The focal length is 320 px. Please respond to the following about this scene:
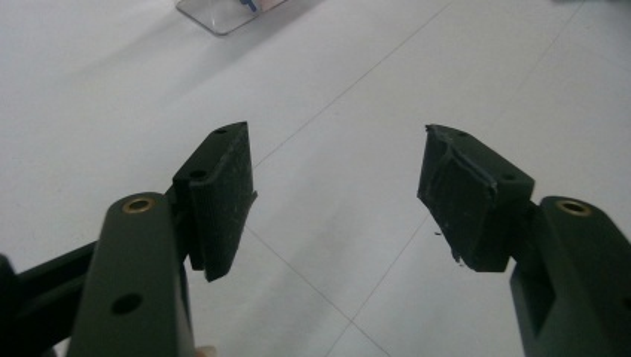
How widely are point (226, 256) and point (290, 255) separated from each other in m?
0.077

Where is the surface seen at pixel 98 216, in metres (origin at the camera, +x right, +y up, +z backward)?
(-0.111, -0.019, -0.164)

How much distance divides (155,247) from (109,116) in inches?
6.73

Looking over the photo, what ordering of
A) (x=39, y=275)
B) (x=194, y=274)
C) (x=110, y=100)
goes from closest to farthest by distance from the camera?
1. (x=39, y=275)
2. (x=194, y=274)
3. (x=110, y=100)

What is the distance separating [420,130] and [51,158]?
220 millimetres

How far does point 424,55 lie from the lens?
0.253 m

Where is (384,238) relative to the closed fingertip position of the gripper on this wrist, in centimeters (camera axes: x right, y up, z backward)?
(3.2, -3.6, -6.3)

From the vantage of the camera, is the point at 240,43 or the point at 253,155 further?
the point at 240,43

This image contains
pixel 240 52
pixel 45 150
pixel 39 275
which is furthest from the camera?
pixel 240 52

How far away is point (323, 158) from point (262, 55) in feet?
0.324

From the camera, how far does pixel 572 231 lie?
0.220ft

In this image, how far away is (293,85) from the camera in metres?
0.223

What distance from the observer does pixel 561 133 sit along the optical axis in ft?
0.731

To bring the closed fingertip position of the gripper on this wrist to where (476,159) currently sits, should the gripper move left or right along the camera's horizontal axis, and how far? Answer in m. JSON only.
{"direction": "right", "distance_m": 0.039}

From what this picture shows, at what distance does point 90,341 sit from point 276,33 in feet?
0.804

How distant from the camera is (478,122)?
0.724 feet

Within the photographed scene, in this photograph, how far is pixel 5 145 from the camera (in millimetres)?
180

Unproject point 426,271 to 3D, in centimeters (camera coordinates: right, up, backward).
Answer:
(5.6, -4.7, -16.4)

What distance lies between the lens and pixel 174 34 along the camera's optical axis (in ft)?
0.787

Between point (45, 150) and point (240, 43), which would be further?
point (240, 43)

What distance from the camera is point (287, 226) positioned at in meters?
0.170

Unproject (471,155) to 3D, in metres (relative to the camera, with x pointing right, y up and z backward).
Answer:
(0.043, 0.006, -0.089)

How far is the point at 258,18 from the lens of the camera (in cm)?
25.8

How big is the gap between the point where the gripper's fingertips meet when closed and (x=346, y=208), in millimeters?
75

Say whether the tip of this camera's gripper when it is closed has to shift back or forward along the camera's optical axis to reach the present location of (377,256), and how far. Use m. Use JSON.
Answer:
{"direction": "forward", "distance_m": 0.058}

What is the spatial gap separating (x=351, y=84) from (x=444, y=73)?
2.93 inches
